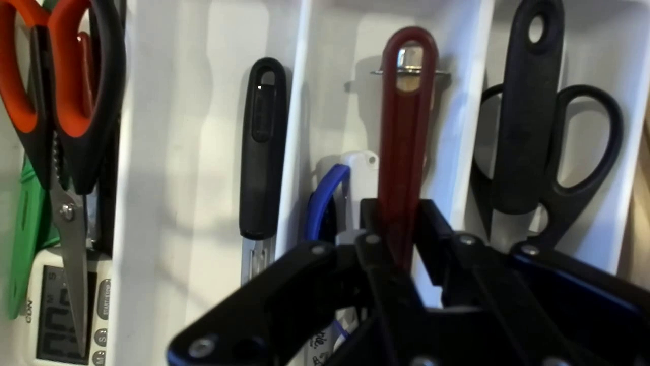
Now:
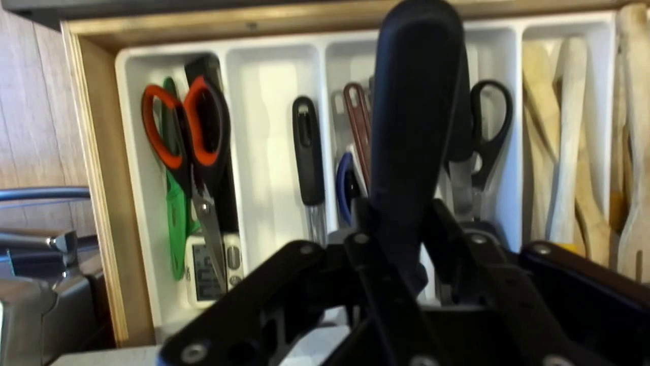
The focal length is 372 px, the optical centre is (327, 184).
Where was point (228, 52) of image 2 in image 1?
out of view
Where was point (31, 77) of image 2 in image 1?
hidden
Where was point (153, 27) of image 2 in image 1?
out of view
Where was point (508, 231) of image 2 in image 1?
hidden
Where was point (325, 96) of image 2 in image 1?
[302, 56]
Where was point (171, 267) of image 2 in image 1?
[6, 294]
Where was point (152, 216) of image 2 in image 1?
out of view
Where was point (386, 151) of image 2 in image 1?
moved
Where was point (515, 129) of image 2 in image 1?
[621, 177]
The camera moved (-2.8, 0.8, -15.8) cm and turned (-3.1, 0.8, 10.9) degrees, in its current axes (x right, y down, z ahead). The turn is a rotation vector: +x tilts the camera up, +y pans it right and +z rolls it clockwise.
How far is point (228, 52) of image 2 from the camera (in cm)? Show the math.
Same point in image 1: out of view, so can't triangulate
Estimated depth ≈ 34.5 cm
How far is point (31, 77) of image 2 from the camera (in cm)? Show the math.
Same point in image 1: hidden, so can't triangulate
Estimated depth ≈ 112.0 cm
